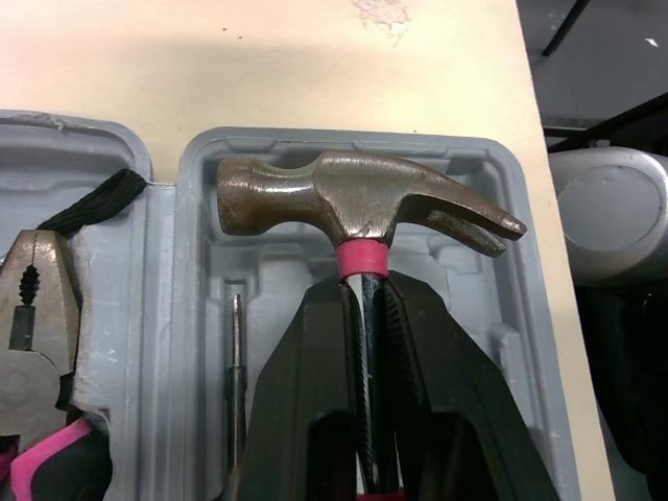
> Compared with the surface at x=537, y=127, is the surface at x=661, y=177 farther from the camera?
Yes
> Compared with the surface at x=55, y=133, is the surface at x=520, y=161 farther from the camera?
Yes
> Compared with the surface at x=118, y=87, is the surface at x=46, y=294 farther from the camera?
No
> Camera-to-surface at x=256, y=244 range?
I'd estimate 13.3 cm.
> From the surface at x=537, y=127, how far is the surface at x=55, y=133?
My estimate is 18.1 cm.
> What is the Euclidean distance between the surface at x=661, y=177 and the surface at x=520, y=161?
Somewhere around 15.7 cm.
